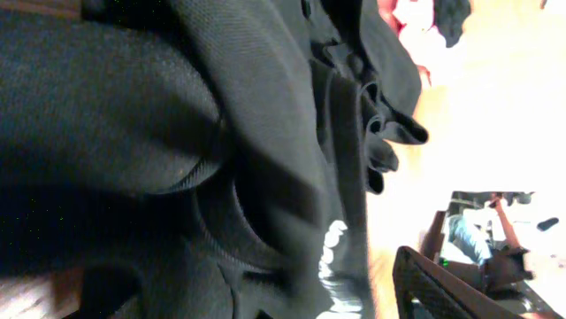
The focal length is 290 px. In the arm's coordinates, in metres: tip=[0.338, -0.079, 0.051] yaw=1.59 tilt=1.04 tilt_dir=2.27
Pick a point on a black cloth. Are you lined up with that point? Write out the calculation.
Black cloth: pixel (210, 110)
Going straight down, the gripper lands at: (269, 259)
Error right in the image ~ -0.027 m
Error up in the image ~ 0.047 m
Image right, in the arm's axes = (cos(yaw), sin(yaw)) = (cos(1.59), sin(1.59)) = (-0.019, 1.000)
Image up, in the arm's axes = (-sin(yaw), cos(yaw)) = (-1.000, -0.019)
Move = error right * image right + error up * image up = -0.027 * (-0.019, 1.000) + 0.047 * (-1.000, -0.019) = (-0.046, -0.028) m
New position = tip + move = (0.338, -0.079) + (-0.046, -0.028) = (0.292, -0.107) m
Length of the move = sqrt((-0.046)**2 + (-0.028)**2) = 0.054 m
Lined up (within 0.02 m)? 0.054 >= 0.02, so no
